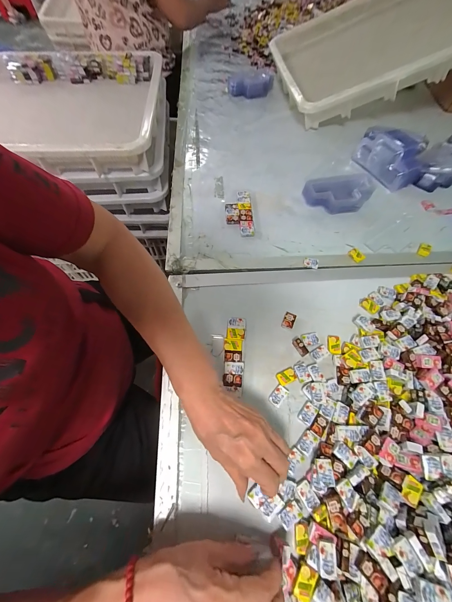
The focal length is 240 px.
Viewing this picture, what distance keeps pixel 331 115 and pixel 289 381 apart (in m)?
0.673

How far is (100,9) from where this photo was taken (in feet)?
2.456

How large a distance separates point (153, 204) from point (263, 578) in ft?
2.275

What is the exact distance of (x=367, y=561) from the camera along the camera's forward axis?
0.237 metres

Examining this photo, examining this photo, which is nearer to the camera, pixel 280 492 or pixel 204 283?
pixel 280 492

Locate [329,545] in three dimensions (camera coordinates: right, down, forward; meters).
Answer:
(0.104, 0.246, 0.243)

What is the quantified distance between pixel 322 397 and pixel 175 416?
0.193 meters

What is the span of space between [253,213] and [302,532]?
48.1 cm

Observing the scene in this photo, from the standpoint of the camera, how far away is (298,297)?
15.77 inches

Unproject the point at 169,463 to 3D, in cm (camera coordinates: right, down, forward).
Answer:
(-6.8, 19.4, 28.9)

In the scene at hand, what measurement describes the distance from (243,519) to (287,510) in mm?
49

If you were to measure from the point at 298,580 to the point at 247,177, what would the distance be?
2.104ft

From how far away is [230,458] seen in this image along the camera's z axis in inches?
9.25

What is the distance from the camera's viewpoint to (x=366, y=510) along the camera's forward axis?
248mm

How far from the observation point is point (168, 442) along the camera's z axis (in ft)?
0.984

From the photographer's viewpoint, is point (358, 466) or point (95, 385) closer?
point (358, 466)

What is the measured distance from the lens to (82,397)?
1.048 feet

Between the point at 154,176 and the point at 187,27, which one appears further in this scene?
the point at 187,27

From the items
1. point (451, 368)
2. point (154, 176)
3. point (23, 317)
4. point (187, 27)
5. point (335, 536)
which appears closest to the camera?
point (23, 317)

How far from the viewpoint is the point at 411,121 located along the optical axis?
0.709 meters

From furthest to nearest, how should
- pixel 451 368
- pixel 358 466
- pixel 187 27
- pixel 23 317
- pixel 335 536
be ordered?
pixel 187 27 → pixel 451 368 → pixel 358 466 → pixel 335 536 → pixel 23 317

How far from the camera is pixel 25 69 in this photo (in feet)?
2.098

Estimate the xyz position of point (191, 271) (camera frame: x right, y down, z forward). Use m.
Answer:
(-0.059, -0.051, 0.419)
